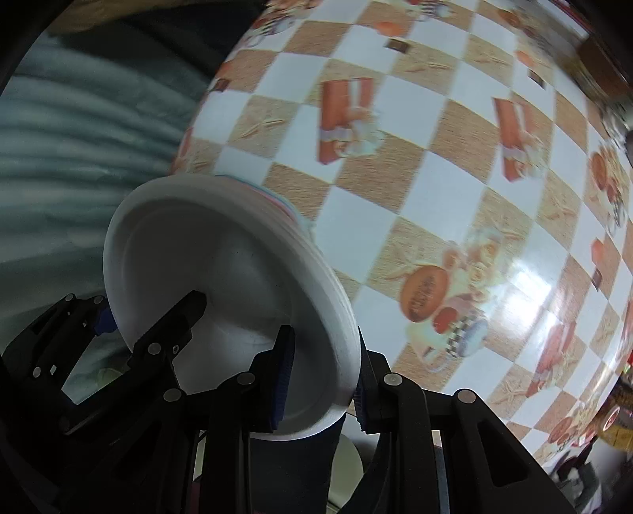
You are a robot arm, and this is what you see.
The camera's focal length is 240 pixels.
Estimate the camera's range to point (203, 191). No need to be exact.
About 7 cm
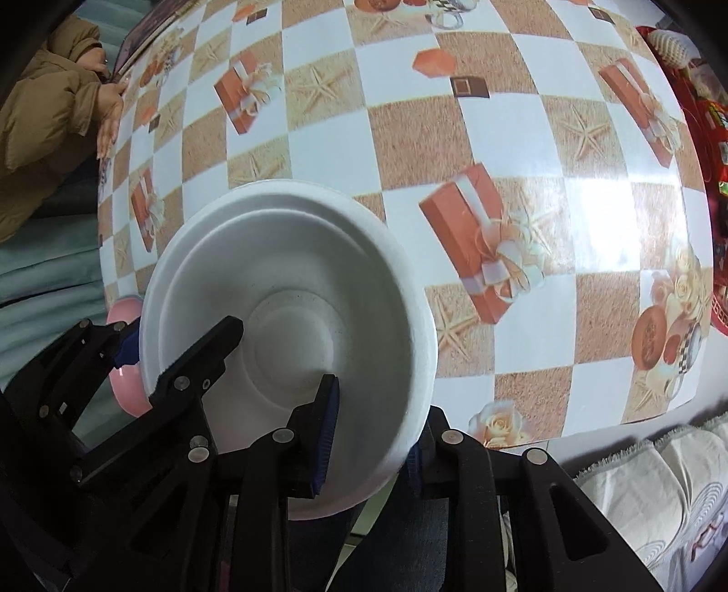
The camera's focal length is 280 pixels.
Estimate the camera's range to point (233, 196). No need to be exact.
About 10 cm
